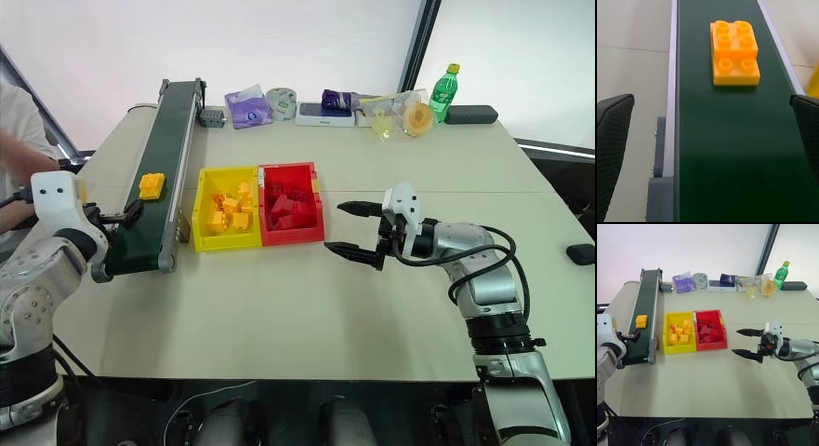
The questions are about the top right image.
How broad is the block at (734, 52)? Answer in centimetres. Round it. Reply in plain English. The block at (734, 52) measures 3 centimetres across.
Guess how far the block at (734, 52) is from the lens. Answer in centimetres. Round it. Reply in plain English. The block at (734, 52) sits 16 centimetres from the camera.
